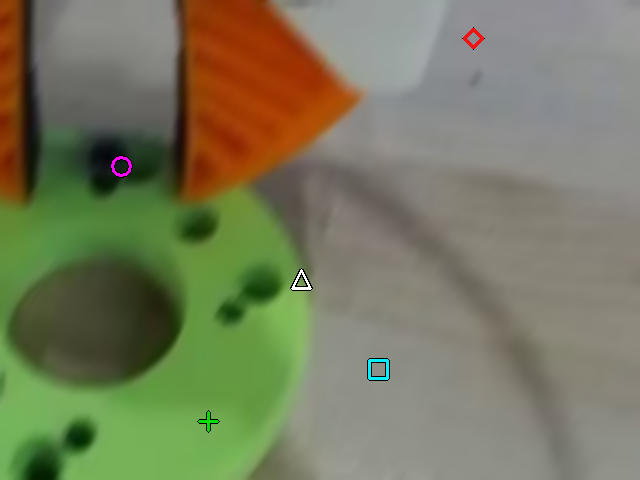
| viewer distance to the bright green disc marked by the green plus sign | 18 cm. |
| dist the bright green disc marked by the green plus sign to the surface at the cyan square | 5 cm. |
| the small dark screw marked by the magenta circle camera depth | 20 cm. |
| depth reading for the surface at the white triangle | 19 cm. |
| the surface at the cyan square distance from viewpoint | 21 cm. |
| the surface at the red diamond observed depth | 26 cm. |
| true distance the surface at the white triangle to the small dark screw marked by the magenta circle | 5 cm. |
